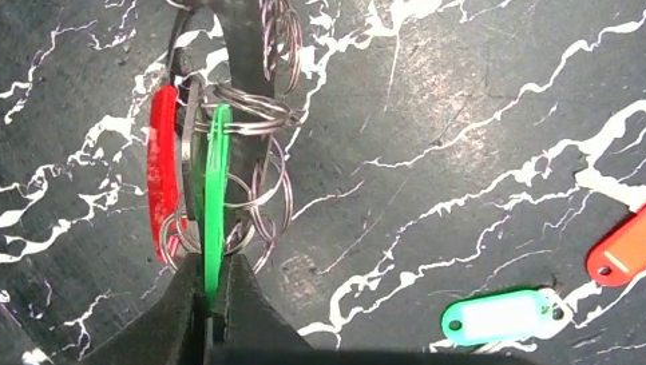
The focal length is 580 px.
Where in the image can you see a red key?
(642,239)

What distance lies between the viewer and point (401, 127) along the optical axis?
0.833 feet

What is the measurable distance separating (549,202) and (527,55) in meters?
0.07

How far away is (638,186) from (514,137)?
0.191 ft

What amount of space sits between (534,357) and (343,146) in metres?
0.14

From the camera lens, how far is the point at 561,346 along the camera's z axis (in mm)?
287

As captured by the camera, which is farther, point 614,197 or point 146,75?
point 614,197

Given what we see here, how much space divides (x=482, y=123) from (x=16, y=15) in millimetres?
202

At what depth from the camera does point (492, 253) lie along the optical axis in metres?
0.27

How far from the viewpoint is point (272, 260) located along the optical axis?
0.881ft

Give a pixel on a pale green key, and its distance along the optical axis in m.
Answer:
(500,317), 0.276 m

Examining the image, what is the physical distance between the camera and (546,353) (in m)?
0.29

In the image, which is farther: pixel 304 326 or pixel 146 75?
pixel 304 326

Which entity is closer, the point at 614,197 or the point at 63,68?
the point at 63,68

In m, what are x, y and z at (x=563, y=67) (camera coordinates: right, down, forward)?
(0.096, -0.046, 0.250)

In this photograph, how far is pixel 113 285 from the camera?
26.9 cm

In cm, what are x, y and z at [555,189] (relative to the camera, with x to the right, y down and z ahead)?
(9.9, 0.3, 26.5)

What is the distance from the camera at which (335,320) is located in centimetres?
27.8

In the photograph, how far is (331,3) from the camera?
238 millimetres
